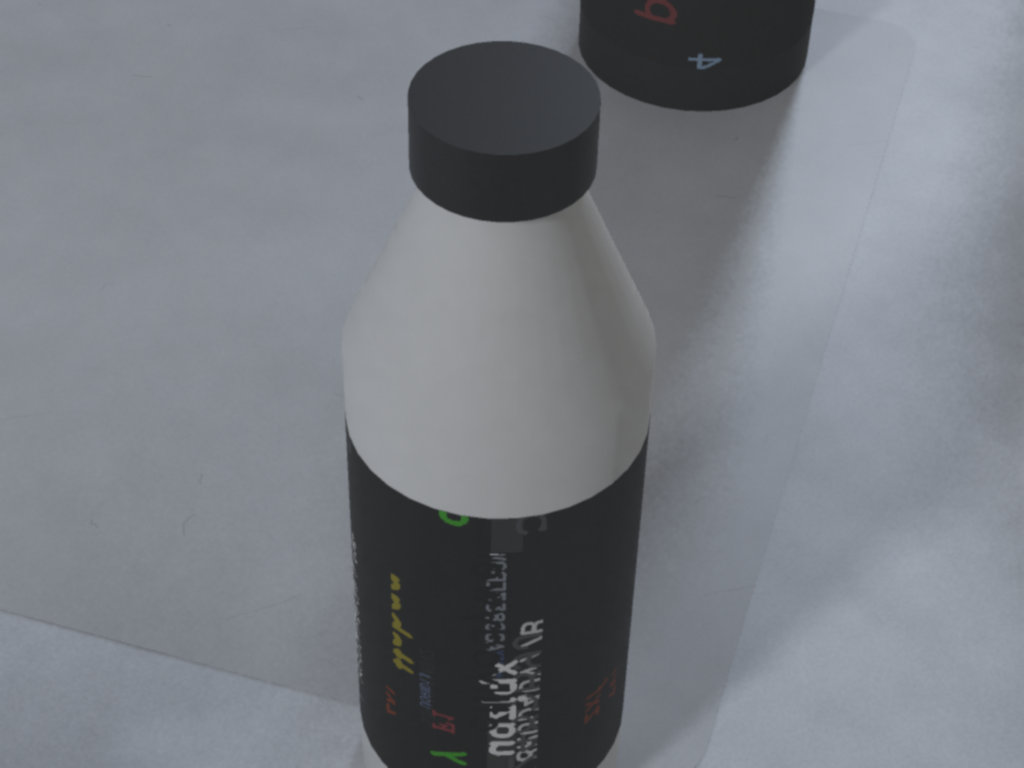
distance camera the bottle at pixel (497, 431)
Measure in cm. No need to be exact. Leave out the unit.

33

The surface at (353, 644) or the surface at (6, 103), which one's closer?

surface at (353, 644)

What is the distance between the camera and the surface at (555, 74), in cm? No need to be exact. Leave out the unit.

32

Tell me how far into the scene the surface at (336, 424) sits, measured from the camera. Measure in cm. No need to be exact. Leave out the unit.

50

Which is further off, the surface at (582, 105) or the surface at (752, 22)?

surface at (752, 22)

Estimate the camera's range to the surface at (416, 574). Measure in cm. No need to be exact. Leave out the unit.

36

